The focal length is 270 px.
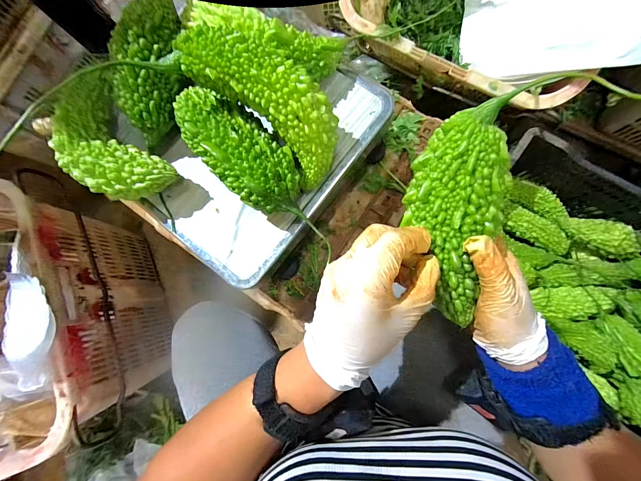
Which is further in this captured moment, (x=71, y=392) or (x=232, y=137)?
(x=71, y=392)

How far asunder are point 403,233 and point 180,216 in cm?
27.7

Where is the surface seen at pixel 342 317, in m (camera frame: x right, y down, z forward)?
(0.016, 0.055, 0.195)

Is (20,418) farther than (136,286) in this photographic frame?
No

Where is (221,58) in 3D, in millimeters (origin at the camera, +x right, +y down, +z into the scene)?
(-86, -158, 239)

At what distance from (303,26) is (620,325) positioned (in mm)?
985

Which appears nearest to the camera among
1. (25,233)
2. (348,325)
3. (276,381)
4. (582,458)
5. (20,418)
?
(348,325)

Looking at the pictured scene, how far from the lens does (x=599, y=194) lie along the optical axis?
0.577m

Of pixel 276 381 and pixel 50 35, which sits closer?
pixel 276 381

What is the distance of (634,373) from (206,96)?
0.857m

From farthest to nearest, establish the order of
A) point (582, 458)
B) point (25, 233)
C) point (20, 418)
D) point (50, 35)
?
point (50, 35)
point (25, 233)
point (20, 418)
point (582, 458)

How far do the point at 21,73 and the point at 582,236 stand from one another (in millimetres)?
1178

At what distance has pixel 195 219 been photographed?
337 millimetres

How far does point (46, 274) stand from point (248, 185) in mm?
450

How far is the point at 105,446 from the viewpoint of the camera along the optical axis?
0.589 metres

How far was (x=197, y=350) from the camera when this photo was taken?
0.438 metres

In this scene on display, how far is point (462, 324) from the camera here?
248 mm

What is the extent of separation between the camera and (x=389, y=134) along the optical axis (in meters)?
0.417

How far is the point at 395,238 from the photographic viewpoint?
0.192 meters

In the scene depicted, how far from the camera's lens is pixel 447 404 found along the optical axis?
0.337 m

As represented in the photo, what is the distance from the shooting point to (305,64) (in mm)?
302

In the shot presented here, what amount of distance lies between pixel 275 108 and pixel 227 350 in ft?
1.246

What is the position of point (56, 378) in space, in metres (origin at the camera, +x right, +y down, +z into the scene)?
(-0.400, 0.209, 0.415)
